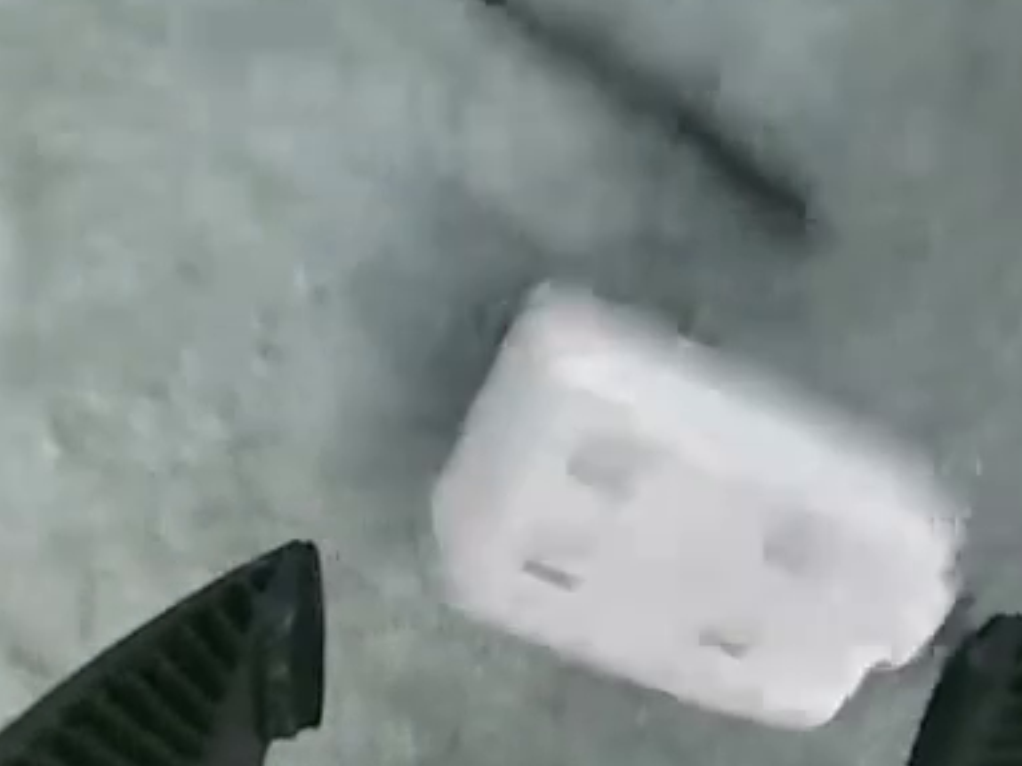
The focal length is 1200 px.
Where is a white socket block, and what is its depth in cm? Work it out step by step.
Location: (655, 511)
Opposite edges: (468, 422), (925, 643)
Apparent size = √((925 - 468)² + (643 - 422)²) = 508 px
Real size ≈ 5.3 cm
Distance = focal length · real size / apparent size = 1200 · 5.3 / 508 = 12.5 cm
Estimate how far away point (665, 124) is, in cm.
12.8
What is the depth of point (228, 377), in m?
0.133
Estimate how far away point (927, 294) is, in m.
0.136
